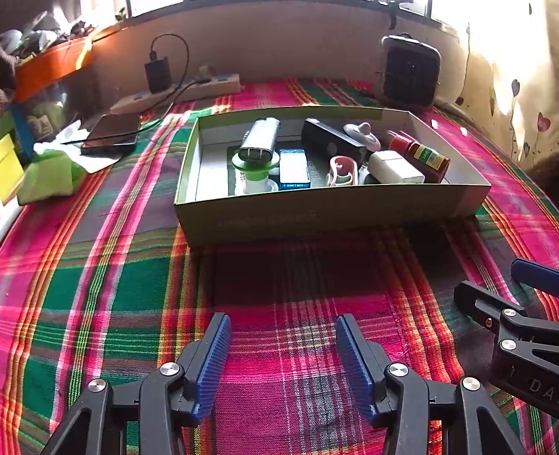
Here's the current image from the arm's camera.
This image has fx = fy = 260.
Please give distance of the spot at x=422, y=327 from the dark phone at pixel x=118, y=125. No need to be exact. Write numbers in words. forty-two centimetres
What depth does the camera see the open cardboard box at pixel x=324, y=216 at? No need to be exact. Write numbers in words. sixteen centimetres
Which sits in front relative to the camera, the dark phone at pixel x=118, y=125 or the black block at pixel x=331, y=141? the black block
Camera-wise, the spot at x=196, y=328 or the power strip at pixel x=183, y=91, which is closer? the spot at x=196, y=328
